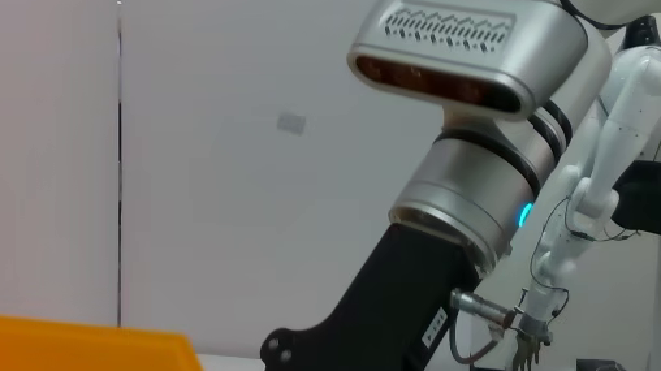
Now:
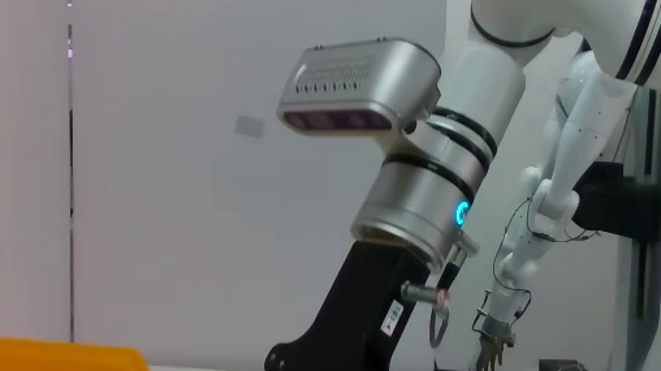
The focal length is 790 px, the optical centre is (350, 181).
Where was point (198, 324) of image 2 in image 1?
[239, 315]
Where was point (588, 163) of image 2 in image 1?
[628, 162]
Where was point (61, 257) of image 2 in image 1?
[110, 247]
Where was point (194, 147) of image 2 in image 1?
[237, 143]
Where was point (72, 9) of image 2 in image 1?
[122, 6]
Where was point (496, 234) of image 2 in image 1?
[534, 233]
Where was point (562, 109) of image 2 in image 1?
[603, 108]
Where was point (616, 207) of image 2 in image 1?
[656, 207]
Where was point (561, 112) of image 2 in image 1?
[601, 110]
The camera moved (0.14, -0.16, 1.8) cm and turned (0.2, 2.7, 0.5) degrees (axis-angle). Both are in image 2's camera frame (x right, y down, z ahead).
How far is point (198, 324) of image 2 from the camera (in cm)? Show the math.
Match in image 1: (239, 315)
Lens distortion: small
With the camera's turn undone = (239, 315) rotated by (-0.2, -2.7, -0.5) degrees = (202, 320)
Shift in x = 202 − 198 = 4 px, too small to triangulate
Depth ≈ 87.2 cm
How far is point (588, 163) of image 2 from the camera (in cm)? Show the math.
Match in image 1: (628, 162)
Lens distortion: small
With the camera's turn undone = (628, 162) rotated by (-0.2, -2.7, -0.5) degrees = (587, 163)
Shift in x = 587 − 588 = -1 px, too small to triangulate
Depth ≈ 187.4 cm
